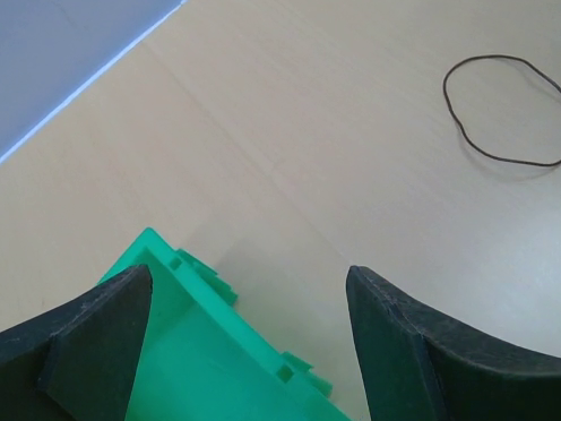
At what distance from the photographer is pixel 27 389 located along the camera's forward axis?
72 millimetres

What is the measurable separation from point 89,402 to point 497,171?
0.274m

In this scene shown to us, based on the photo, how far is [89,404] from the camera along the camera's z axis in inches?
3.81

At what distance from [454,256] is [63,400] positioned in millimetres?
243

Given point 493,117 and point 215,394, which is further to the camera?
point 493,117

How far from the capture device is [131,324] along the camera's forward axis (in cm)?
12.8

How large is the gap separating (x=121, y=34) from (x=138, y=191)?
20.1 centimetres

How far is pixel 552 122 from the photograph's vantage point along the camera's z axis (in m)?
0.291

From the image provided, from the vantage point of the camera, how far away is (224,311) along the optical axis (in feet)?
0.731

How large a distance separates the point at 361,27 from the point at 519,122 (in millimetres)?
156

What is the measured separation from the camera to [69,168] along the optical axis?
435 mm

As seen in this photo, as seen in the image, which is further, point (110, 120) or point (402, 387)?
point (110, 120)

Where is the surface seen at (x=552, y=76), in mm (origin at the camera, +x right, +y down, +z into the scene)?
(183, -90, 304)

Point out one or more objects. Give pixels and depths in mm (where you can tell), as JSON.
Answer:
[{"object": "green bin", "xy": [206, 401], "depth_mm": 284}, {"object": "table", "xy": [353, 118], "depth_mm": 345}, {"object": "dark cable", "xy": [445, 92]}]

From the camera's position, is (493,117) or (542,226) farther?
(493,117)

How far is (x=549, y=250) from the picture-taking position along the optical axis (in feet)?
0.849

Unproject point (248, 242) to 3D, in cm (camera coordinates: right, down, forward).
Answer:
(-2.4, 2.4, 32.9)

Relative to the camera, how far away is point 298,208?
12.86 inches
